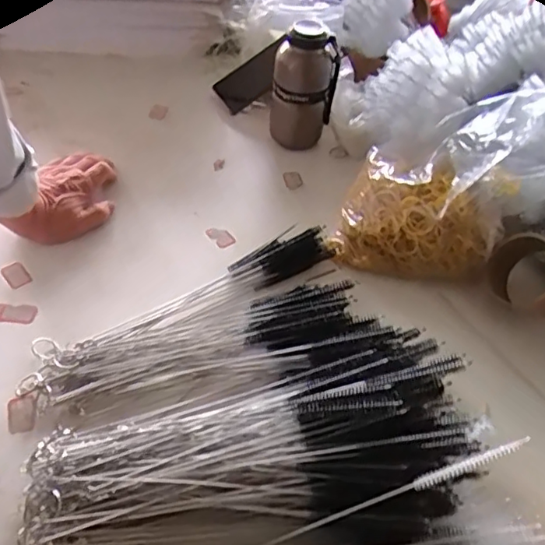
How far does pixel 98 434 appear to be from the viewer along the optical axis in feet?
1.64

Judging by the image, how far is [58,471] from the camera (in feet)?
1.51

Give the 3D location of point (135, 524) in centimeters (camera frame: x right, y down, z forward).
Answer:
(-10.3, 19.0, 43.6)

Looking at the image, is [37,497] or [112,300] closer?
[37,497]

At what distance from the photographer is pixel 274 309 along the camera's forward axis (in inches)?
23.97

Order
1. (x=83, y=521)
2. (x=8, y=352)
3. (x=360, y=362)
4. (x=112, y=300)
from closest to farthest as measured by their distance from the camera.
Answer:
(x=83, y=521), (x=360, y=362), (x=8, y=352), (x=112, y=300)

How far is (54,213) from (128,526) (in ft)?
1.22

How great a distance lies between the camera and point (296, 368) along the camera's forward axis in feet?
1.79

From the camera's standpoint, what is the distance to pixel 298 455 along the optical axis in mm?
448

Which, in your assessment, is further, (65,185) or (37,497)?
(65,185)

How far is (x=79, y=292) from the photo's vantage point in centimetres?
64.2

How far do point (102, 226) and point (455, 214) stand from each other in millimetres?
412

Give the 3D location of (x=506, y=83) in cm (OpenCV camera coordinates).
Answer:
(30.6, -24.7, 75.9)

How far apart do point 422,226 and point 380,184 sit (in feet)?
0.27

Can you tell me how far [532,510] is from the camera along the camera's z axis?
47.6 centimetres

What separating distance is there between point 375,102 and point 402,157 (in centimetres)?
14.3

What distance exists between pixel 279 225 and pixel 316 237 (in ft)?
0.50

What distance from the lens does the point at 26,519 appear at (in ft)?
1.45

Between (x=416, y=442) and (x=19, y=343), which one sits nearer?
(x=416, y=442)

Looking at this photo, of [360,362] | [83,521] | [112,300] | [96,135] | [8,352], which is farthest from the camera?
[96,135]

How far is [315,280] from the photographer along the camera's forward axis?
2.158 feet

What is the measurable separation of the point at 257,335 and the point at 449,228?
0.25m

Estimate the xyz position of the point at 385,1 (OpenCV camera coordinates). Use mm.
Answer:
(180, -430, 920)
